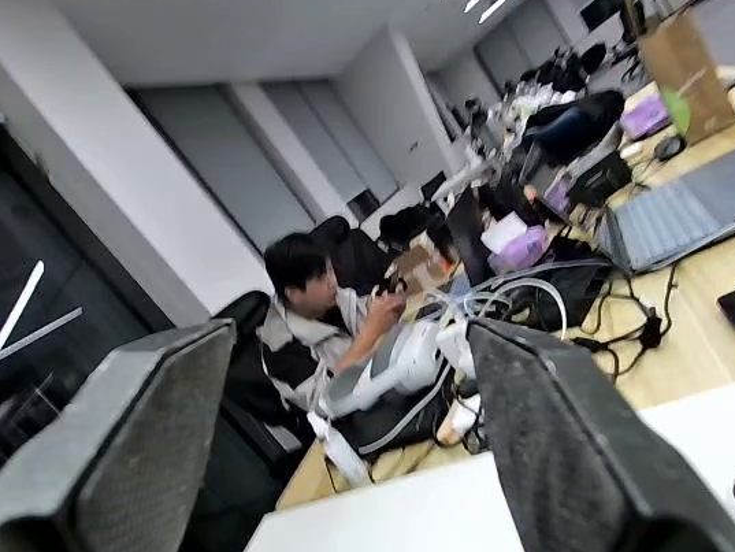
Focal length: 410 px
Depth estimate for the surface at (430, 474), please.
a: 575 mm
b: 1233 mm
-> a
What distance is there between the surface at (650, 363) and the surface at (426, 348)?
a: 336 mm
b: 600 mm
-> a
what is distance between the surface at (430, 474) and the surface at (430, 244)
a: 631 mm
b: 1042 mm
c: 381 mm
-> b
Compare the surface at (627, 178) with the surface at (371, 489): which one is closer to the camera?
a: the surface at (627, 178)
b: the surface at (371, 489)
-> b
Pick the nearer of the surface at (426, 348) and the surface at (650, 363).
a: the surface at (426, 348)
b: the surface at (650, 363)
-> b
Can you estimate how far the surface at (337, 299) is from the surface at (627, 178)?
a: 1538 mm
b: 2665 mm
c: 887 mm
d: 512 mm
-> c
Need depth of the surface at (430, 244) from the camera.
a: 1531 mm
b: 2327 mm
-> a
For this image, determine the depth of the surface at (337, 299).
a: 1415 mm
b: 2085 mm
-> a
